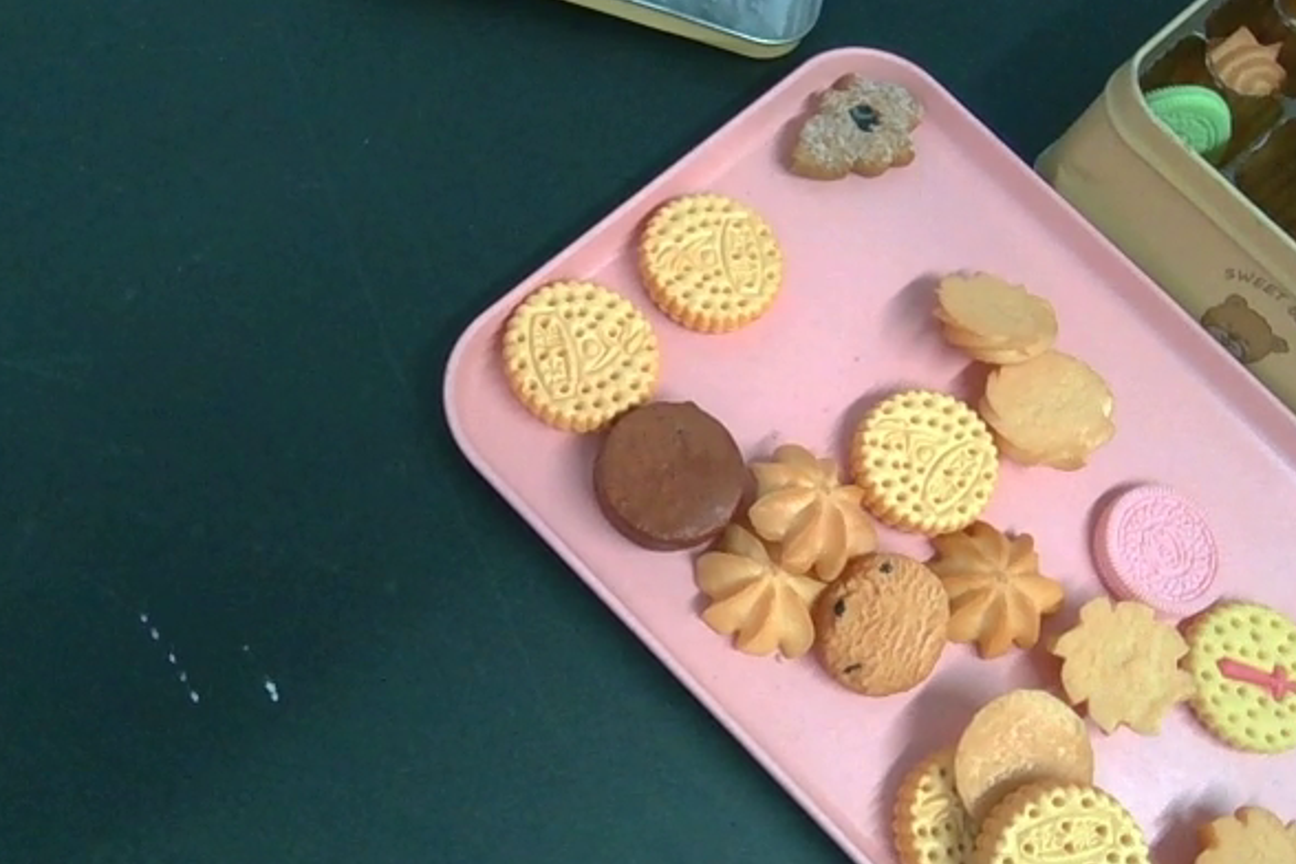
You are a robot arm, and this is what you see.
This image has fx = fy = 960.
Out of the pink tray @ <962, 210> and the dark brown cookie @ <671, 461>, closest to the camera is the dark brown cookie.
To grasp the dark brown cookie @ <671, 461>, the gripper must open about 4.4 centimeters.
